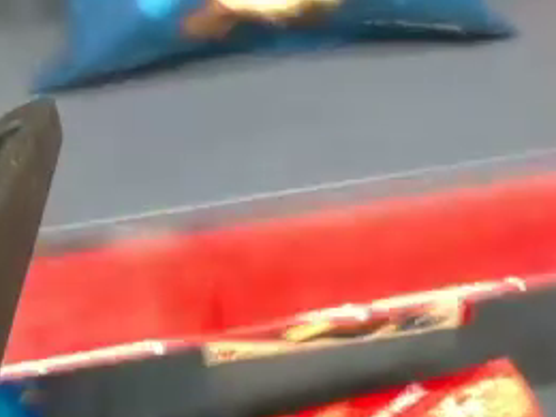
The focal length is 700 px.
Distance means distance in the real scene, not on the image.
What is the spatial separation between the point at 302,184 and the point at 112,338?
9.0 cm

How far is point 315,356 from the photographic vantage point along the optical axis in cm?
70.1

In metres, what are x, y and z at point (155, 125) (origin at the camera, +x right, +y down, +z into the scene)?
(-0.050, -0.034, 0.284)

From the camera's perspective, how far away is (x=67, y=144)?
27.9 cm

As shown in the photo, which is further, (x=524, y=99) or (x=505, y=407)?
(x=505, y=407)

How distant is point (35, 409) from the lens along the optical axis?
65.0 centimetres

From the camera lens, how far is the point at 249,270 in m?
0.259

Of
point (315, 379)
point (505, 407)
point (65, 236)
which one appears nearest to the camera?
point (65, 236)

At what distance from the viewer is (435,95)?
290 millimetres

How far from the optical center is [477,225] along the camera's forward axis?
0.866ft

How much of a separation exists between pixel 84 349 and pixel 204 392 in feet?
1.437

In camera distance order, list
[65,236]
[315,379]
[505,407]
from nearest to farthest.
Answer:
1. [65,236]
2. [505,407]
3. [315,379]

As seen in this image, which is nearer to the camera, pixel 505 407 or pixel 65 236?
pixel 65 236

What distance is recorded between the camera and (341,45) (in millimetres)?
315

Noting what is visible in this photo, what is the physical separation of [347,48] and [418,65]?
0.033 m

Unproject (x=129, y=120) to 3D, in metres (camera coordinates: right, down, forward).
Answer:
(-0.061, -0.036, 0.287)

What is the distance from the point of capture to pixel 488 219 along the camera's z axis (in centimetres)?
26.4

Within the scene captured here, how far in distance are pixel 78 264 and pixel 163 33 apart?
0.327 ft

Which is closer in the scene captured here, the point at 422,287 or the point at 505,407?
the point at 422,287

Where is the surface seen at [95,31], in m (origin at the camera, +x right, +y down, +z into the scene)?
(-0.075, -0.073, 0.281)

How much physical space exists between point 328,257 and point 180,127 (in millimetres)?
80

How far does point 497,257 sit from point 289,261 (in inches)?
3.17

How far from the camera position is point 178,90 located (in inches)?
11.77
